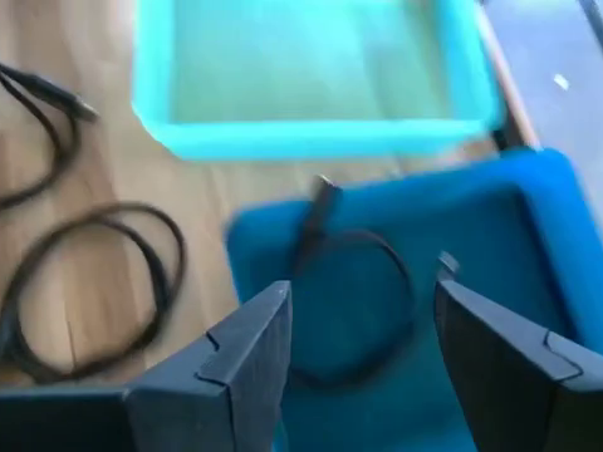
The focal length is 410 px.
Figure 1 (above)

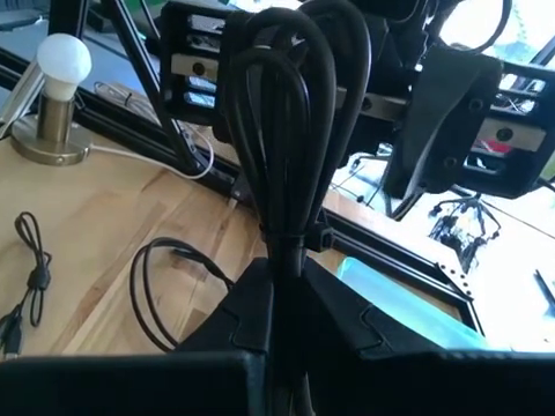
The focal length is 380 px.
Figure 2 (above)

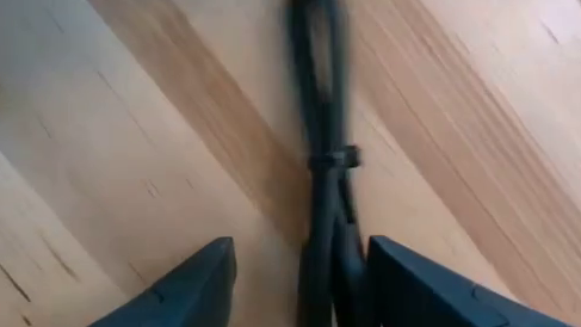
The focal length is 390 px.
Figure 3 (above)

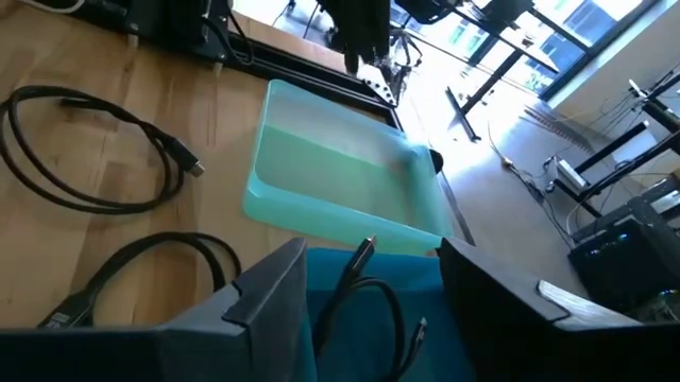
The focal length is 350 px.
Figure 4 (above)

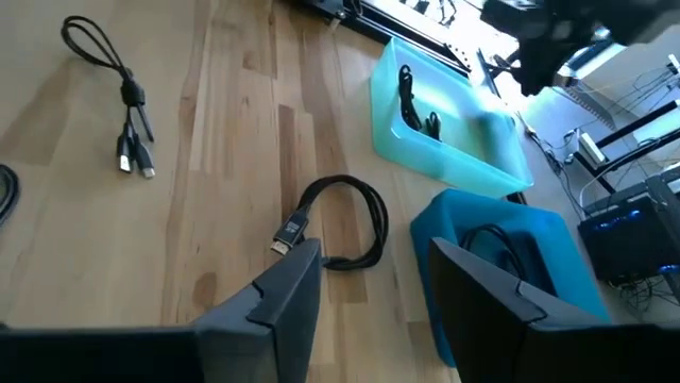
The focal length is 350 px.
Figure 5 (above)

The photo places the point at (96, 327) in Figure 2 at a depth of 341 mm.
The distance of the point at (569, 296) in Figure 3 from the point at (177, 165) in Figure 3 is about 117 mm.
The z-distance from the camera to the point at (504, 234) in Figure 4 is 2289 mm.
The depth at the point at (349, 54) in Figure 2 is 75 mm.
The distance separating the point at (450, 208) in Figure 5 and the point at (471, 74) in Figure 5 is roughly 430 mm.
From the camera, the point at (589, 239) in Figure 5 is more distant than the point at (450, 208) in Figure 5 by 2179 mm.
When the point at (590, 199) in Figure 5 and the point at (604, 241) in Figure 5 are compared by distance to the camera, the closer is the point at (604, 241) in Figure 5.
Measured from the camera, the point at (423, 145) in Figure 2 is 127 mm away.
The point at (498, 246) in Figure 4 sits 2166 mm from the camera.
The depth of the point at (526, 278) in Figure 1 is 320 mm.
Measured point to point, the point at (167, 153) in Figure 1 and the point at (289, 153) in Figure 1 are 94 mm apart.
